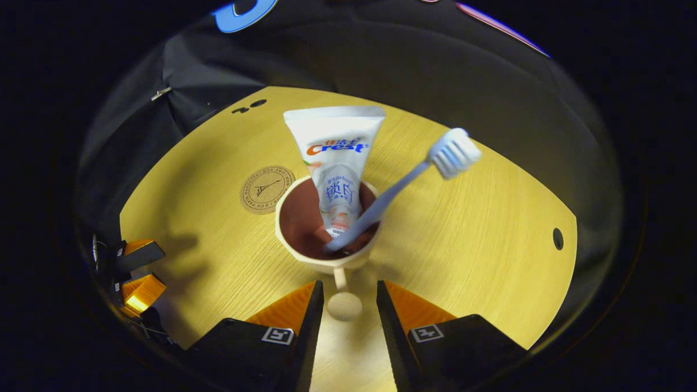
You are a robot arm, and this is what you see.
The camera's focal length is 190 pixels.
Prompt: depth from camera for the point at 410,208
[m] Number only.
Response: 0.225

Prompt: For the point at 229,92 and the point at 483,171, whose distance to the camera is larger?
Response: point at 229,92

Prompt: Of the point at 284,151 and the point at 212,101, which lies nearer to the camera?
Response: point at 284,151

